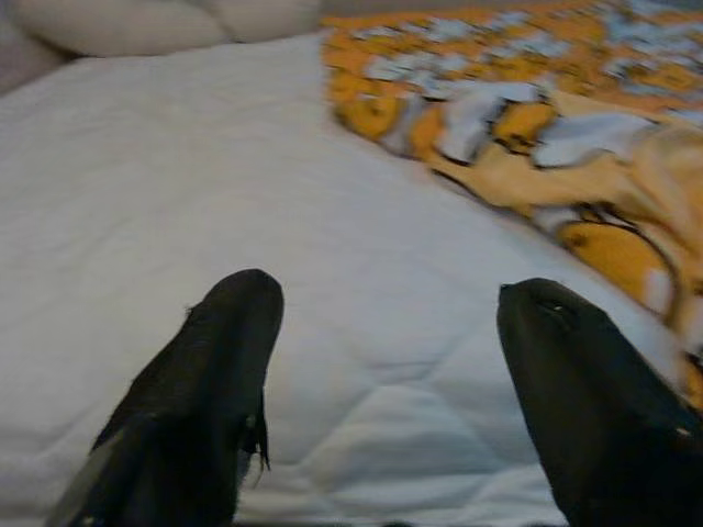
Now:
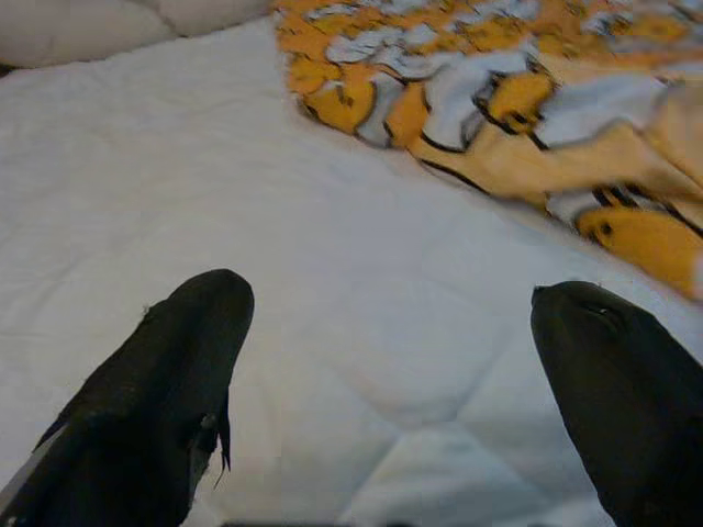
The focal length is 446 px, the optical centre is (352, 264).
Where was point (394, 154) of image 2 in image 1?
[410, 162]
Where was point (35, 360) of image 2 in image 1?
[84, 295]
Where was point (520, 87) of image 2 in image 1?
[524, 114]
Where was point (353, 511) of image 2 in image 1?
[330, 443]
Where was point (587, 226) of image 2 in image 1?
[566, 238]
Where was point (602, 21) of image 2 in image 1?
[620, 66]
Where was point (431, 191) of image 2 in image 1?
[436, 196]
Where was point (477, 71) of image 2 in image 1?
[489, 97]
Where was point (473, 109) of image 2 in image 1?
[481, 128]
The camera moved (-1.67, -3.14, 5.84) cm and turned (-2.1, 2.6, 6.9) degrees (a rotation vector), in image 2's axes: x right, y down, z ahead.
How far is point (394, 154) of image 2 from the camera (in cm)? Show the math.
Match in image 1: (410, 162)
Lens distortion: small
Corrected for the turn = (410, 162) rotated by (2.1, -2.6, -6.9) degrees = (376, 140)
Parallax in x = 376 − 394 = -18 px
Pixels from centre = 376 − 352 = 24 px
Depth = (focal length × move right − pixels from centre × move ahead) ÷ parallax = (446 × (-1.67) − 24 × 5.84) ÷ (-18) = (-744.82 − 140.16) ÷ (-18) = -884.98 ÷ (-18) = 49.2 cm
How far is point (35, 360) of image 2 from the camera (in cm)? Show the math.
Match in image 1: (84, 295)
Lens distortion: small
Corrected for the turn = (84, 295) rotated by (2.1, -2.6, -6.9) degrees = (62, 313)
Parallax in y = 313 − 360 = -47 px
Pixels from centre = 313 − 264 = 49 px
Depth = (focal length × move down − pixels from centre × move ahead) ÷ parallax = (446 × (-3.14) − 49 × 5.84) ÷ (-47) = (-1400.44 − 286.16) ÷ (-47) = -1686.6 ÷ (-47) = 35.9 cm
